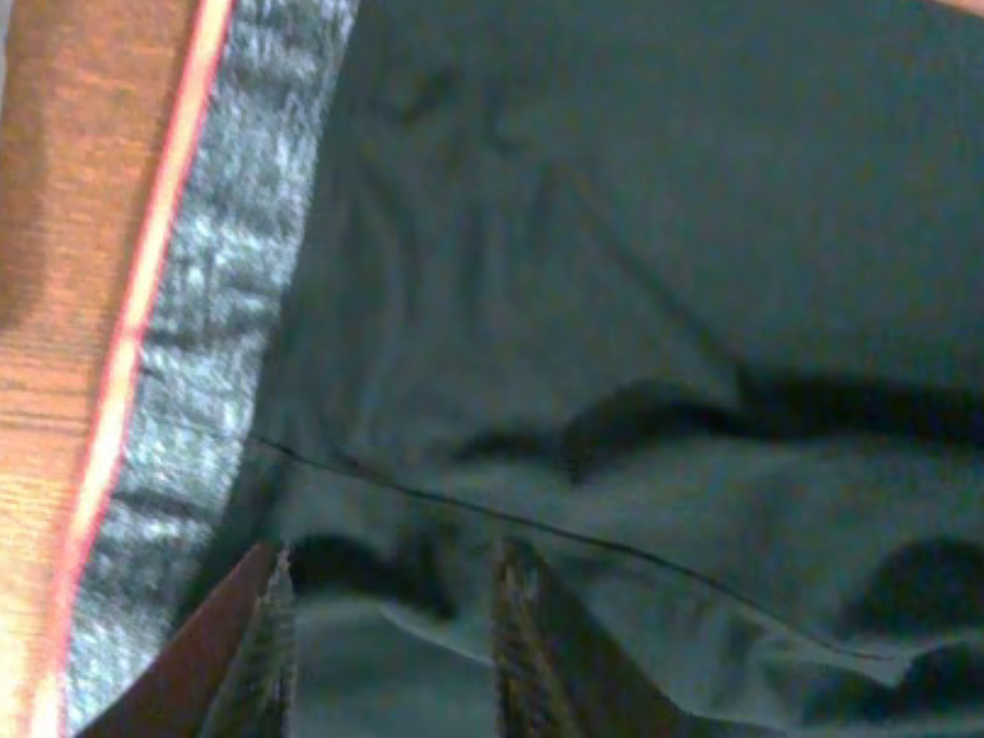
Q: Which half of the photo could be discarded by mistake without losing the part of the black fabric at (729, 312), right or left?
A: Left.
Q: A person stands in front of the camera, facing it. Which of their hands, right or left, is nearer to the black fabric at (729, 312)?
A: Left.
